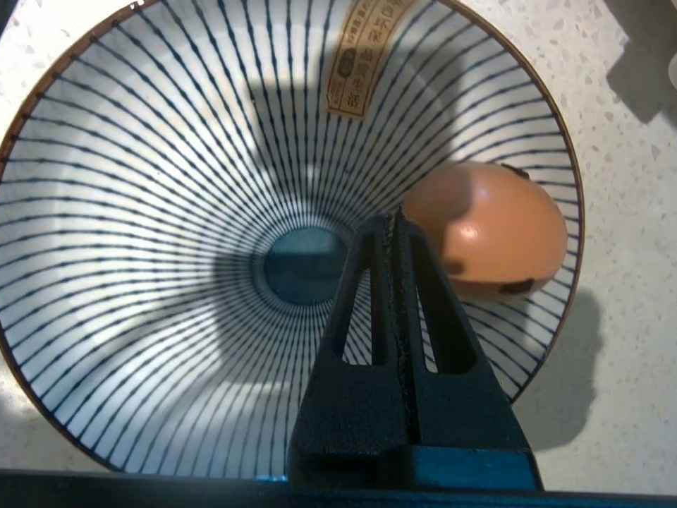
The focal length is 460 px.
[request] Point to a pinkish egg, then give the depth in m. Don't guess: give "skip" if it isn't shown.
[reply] (491, 225), 0.136 meters
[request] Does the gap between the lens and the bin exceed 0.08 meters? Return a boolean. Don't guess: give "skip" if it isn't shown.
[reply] skip
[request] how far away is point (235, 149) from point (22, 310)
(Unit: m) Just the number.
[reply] 0.079
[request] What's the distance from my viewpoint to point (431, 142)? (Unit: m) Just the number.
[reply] 0.155
